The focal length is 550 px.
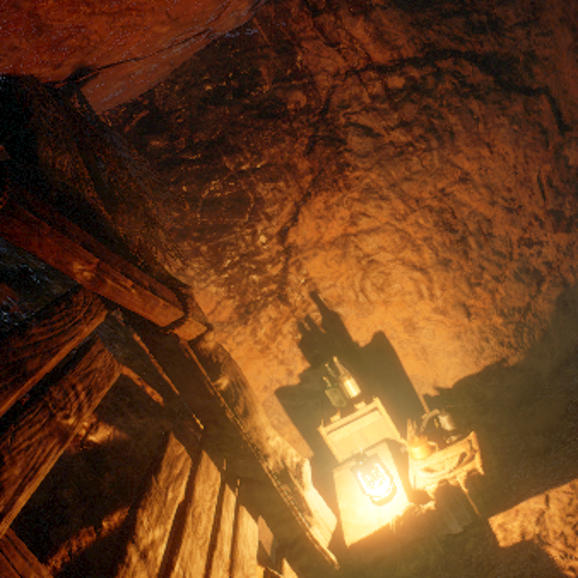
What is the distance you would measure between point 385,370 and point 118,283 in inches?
149

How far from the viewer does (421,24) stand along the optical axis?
4.81 metres

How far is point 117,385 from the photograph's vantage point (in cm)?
368

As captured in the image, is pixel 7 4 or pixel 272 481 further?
pixel 272 481

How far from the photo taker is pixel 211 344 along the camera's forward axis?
414cm

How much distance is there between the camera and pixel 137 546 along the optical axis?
247 cm

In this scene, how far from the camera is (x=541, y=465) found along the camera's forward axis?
453 centimetres

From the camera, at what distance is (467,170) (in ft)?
17.4

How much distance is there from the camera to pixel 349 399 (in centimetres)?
552

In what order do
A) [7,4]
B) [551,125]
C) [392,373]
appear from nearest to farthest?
[7,4] → [551,125] → [392,373]

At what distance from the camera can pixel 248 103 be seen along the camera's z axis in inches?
209

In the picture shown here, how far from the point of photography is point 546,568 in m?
3.69

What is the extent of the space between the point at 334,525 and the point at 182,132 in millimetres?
3830

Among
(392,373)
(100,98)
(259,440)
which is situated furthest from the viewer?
(392,373)

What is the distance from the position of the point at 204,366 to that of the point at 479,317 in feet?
9.88

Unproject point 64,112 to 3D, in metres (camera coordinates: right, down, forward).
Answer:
(-1.36, -1.09, 3.55)

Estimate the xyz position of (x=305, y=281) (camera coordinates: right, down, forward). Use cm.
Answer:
(20, -8, 581)

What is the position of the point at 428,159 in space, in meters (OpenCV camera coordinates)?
(1.38, -1.27, 5.22)

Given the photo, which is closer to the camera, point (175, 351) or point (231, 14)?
point (175, 351)

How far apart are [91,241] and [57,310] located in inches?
16.2

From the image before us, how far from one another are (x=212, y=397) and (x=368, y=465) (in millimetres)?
1474

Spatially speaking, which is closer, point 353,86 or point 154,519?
point 154,519

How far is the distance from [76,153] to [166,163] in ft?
6.55
